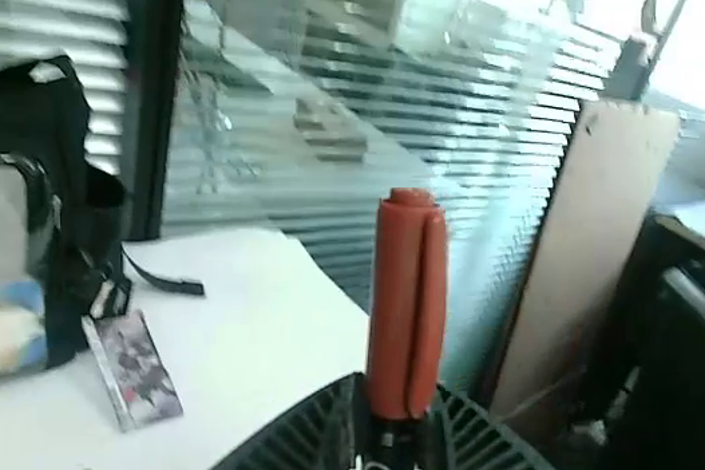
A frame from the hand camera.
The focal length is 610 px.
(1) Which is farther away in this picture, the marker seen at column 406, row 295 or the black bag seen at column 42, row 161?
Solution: The black bag
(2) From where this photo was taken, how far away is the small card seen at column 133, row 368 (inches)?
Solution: About 17.3 in
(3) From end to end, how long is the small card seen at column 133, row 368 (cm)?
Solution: About 8.1 cm
